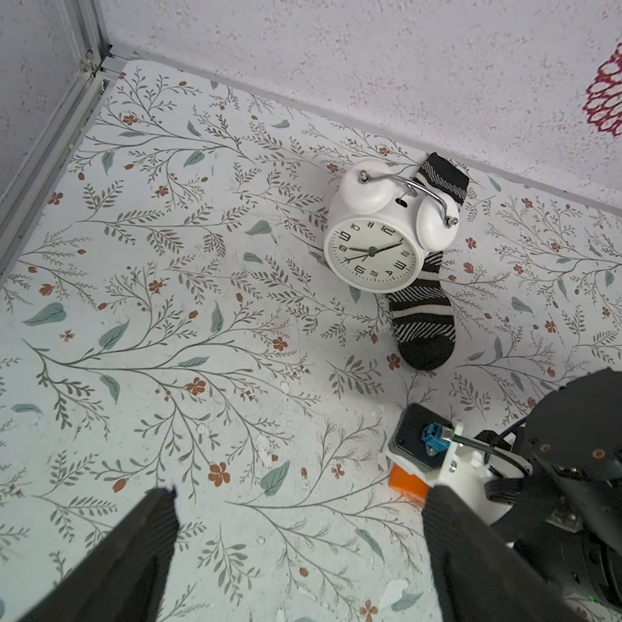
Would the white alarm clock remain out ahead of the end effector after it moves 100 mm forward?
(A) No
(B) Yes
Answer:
B
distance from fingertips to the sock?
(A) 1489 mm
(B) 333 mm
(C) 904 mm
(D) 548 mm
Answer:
B
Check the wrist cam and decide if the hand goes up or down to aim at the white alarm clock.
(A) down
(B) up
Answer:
B
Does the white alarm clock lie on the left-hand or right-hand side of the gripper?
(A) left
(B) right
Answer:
B
